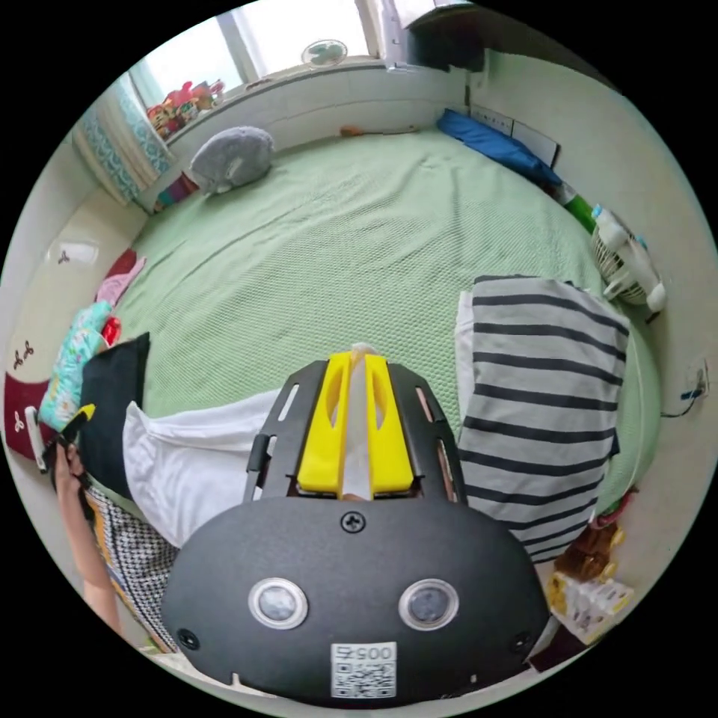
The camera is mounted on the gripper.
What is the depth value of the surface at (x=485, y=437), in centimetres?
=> ~19.5 cm
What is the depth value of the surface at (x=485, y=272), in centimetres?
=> ~32.3 cm
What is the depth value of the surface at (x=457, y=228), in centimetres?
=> ~36.3 cm
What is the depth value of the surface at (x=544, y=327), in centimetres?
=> ~17.8 cm
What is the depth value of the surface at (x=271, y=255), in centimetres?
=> ~41.6 cm
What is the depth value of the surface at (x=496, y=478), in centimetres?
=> ~17.7 cm
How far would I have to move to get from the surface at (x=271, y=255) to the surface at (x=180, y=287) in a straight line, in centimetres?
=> ~33.2 cm
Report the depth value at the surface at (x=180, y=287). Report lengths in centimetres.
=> ~45.5 cm
